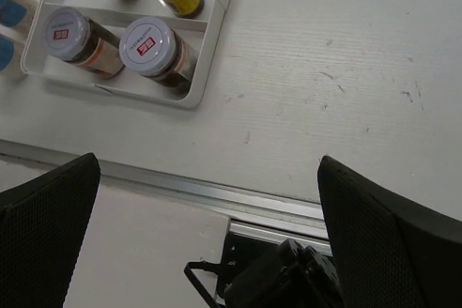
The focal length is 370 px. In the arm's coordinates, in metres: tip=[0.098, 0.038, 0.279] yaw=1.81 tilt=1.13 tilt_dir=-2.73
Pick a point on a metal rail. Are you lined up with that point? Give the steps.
Metal rail: at (298, 207)
Where the gripper would land if it went straight down: (298, 188)
Gap right in the picture ≈ -0.002 m
Gap up in the picture ≈ -0.020 m
Picture right, in the arm's axes = (cos(yaw), sin(yaw)) = (cos(1.81), sin(1.81)) = (-0.237, 0.972)
Picture up, in the arm's axes = (-sin(yaw), cos(yaw)) = (-0.972, -0.237)
Move = gap right * picture right + gap up * picture up = -0.002 * (-0.237, 0.972) + (-0.020) * (-0.972, -0.237) = (0.020, 0.003) m
Target = tip + move = (0.098, 0.038) + (0.020, 0.003) = (0.118, 0.041) m
Length of the move = sqrt(0.020^2 + 0.003^2) = 0.02022 m
Lined up (within 0.02 m)? 0.02022 >= 0.02, so no
